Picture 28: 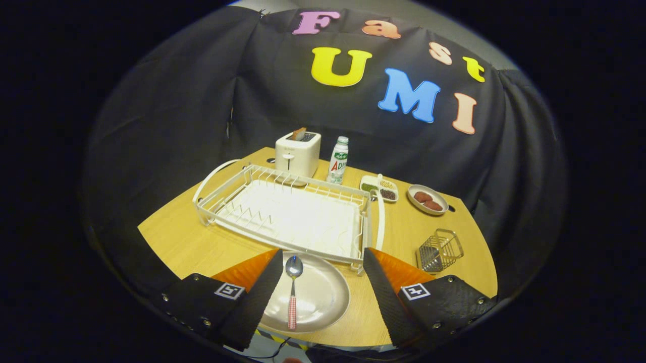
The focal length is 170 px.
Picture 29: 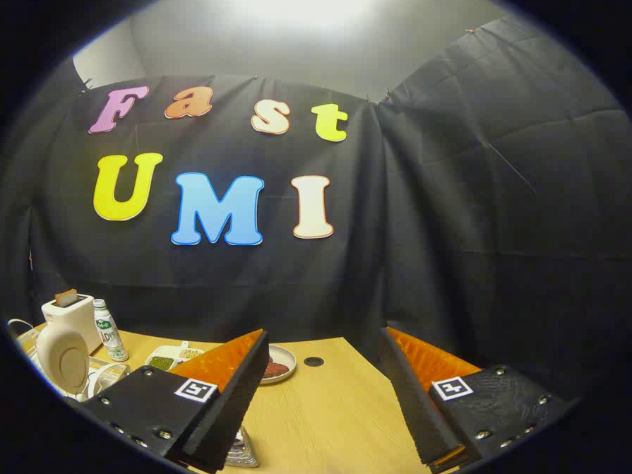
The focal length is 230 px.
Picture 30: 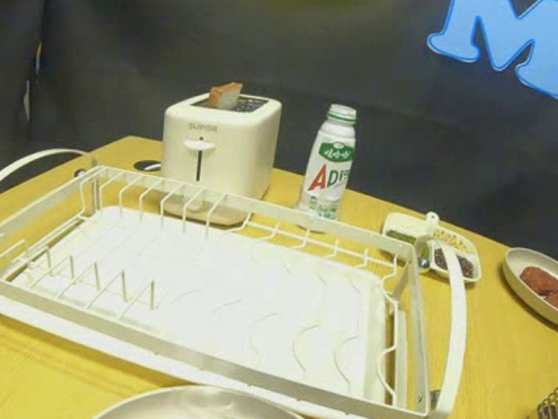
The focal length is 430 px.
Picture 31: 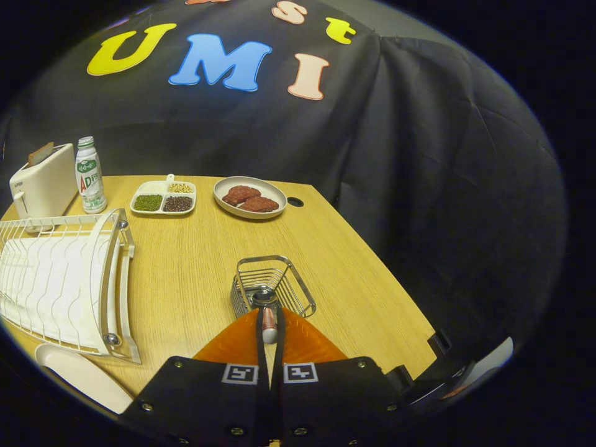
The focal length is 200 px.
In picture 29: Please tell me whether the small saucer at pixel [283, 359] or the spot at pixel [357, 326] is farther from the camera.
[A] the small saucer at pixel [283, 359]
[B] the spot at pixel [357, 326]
B
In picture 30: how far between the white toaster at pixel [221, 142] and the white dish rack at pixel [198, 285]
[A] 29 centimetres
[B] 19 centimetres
B
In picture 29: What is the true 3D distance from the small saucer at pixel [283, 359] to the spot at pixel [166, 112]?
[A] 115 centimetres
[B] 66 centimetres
A
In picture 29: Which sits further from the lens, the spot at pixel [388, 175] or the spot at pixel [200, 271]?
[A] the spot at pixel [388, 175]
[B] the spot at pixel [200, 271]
A
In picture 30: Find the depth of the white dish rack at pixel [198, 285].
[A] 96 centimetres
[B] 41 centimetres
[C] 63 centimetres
B
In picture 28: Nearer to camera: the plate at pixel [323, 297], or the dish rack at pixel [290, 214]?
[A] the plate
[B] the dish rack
A
